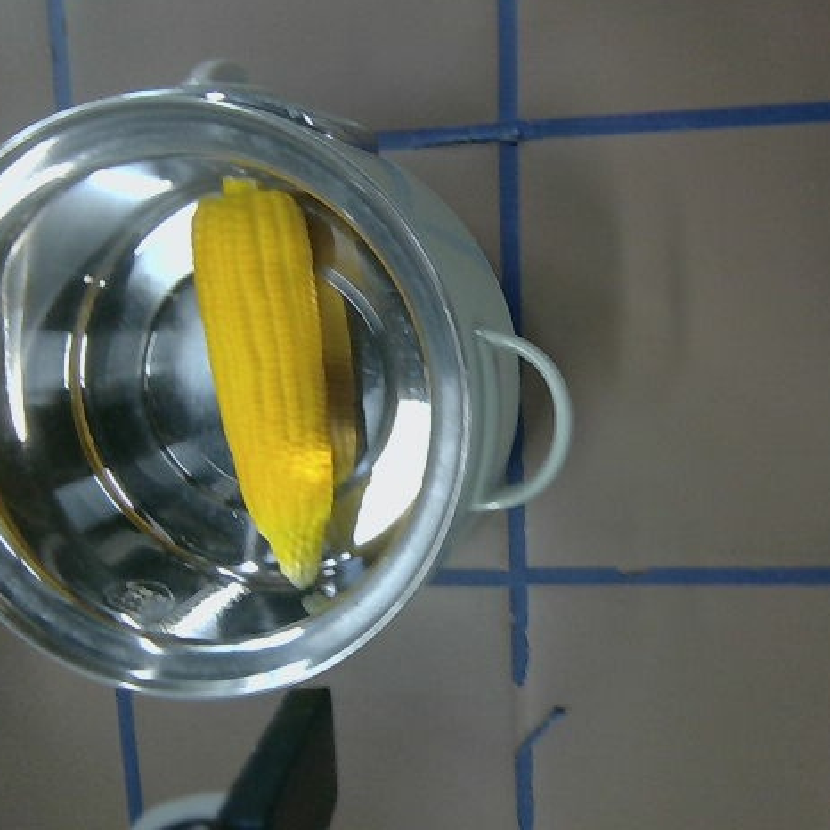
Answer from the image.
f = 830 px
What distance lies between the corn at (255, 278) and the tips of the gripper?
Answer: My estimate: 254 millimetres.
